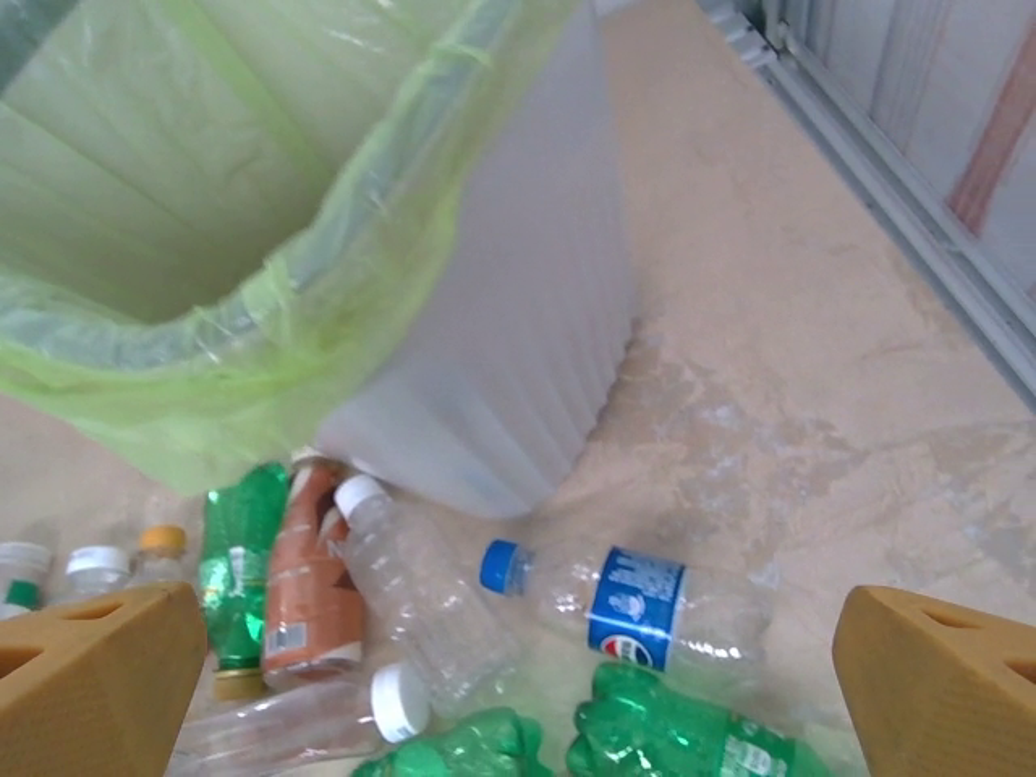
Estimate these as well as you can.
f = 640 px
(1) Teleop here, how wide is the white cap at (x=400, y=703) so I can set the jaws in centimeters? Reply in plain English.
Solution: About 3.1 centimetres, judging by the image.
(2) how far apart the blue-capped bottle at (x=667, y=615) and the white cap at (x=400, y=703)
(Unit: centimeters) Reply in plain English.
Solution: Straight line: 15.3 centimetres.
(3) what length is the blue-capped bottle at (x=667, y=615)
(Unit: centimeters) Reply in plain English.
Solution: around 15.4 centimetres
